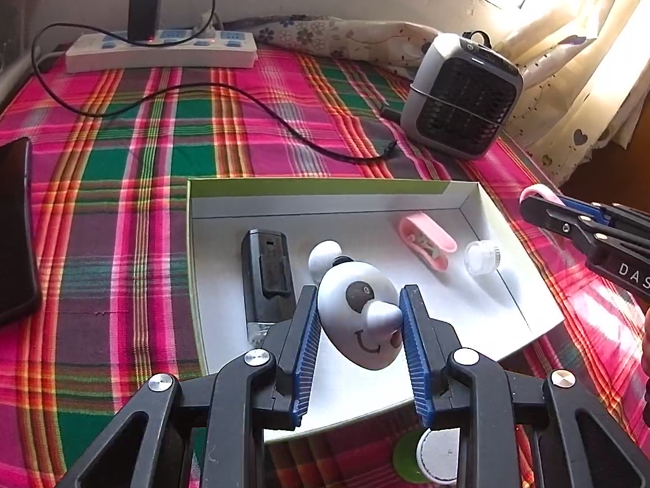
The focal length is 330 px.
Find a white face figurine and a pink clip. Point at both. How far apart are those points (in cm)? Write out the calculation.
White face figurine: at (360, 316), depth ≈ 10.5 cm
Pink clip: at (419, 230), depth ≈ 23.6 cm
Difference in the image plane ≈ 4.9 cm
Depth difference = 23.6 − 10.5 = 13.1 cm
Distance = √(difference in the image plane² + depth difference²) = √(4.9² + 13.1²) = 14.0 cm
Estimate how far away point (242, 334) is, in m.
0.159
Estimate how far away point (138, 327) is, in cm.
13.9
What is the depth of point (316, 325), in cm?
10.3
